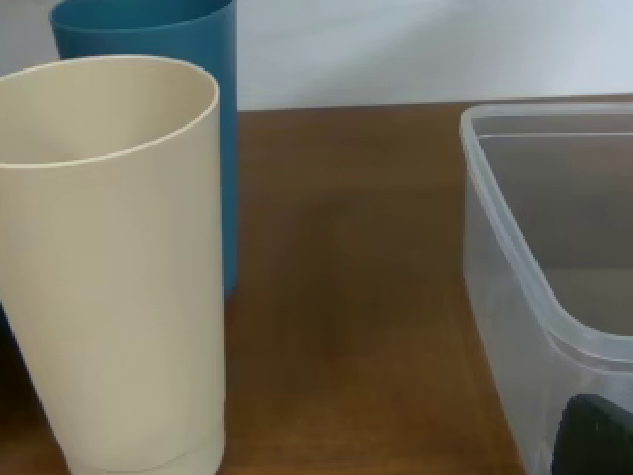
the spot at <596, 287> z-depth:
15.7 inches
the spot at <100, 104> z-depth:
9.8 inches
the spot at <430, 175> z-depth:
20.2 inches
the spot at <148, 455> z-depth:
9.9 inches
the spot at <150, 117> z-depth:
9.8 inches
